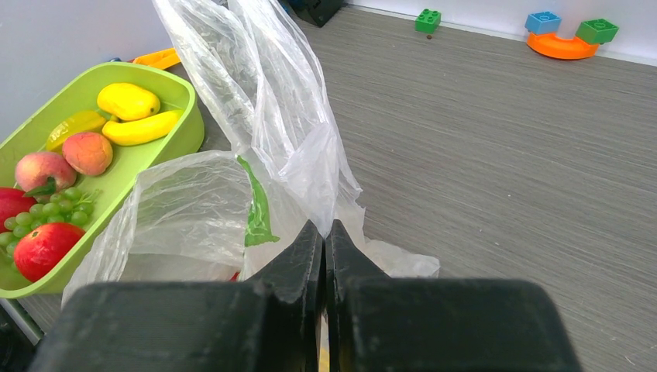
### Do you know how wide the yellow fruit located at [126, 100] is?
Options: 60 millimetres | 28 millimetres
60 millimetres

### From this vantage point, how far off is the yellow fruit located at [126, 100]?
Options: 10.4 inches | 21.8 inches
21.8 inches

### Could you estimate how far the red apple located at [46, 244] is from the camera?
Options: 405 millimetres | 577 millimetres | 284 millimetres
405 millimetres

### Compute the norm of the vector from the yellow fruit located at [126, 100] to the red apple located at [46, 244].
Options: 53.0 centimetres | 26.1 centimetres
26.1 centimetres

